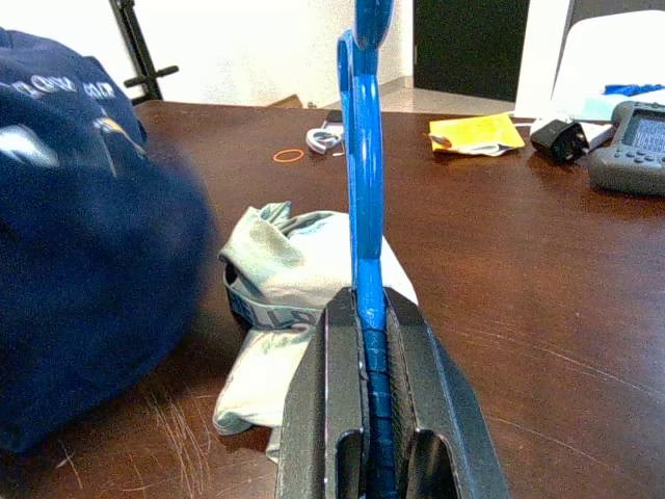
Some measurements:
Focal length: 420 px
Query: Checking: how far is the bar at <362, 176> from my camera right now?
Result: 92 millimeters.
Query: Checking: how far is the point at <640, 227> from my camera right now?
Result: 382 millimeters.
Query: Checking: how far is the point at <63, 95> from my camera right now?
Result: 298 millimeters.
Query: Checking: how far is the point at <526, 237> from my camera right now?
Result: 390 millimeters.
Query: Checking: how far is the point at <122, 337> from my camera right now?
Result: 281 millimeters.
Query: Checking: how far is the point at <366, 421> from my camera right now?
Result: 68 millimeters.
